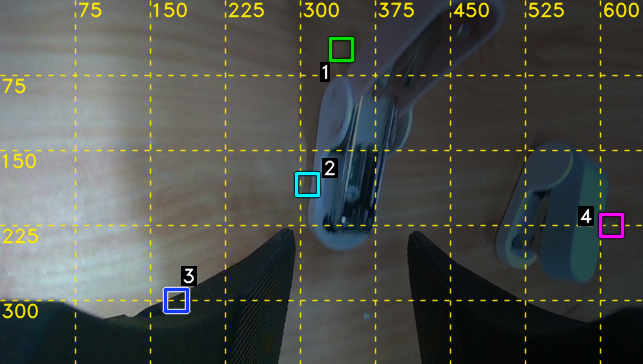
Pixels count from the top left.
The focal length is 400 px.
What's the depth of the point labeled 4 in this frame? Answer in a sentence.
I'd say 24.0 centimeters.
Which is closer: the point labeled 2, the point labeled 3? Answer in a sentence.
The point labeled 3 is the nearer one.
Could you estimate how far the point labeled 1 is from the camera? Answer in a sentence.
I'd estimate 16.1 centimeters.
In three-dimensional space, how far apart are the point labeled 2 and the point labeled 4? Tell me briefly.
Roughly 20.6 centimeters.
